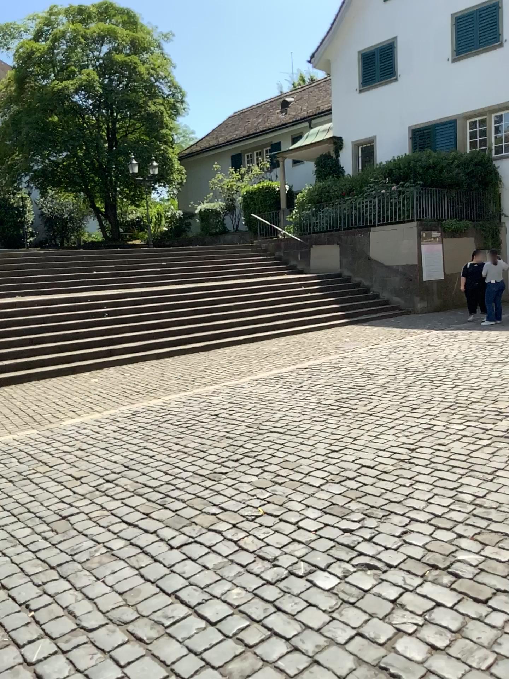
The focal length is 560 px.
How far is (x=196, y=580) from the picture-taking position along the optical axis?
2.78m

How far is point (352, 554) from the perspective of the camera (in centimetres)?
292

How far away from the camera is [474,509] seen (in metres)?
3.32

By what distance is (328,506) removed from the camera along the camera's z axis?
140 inches

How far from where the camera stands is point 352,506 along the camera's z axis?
3529mm

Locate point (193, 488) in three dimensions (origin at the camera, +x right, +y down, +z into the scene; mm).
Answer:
(-449, 1089, 4066)

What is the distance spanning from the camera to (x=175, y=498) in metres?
3.90

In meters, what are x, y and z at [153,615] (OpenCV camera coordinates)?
(-0.46, 1.25, 2.52)

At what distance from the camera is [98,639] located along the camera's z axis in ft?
7.86

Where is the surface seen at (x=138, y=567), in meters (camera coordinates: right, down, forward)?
(-0.62, 1.21, 2.94)

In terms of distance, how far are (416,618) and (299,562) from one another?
0.69 meters

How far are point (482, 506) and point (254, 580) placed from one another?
1502mm

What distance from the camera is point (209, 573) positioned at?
2.84m

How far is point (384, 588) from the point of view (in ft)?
8.46
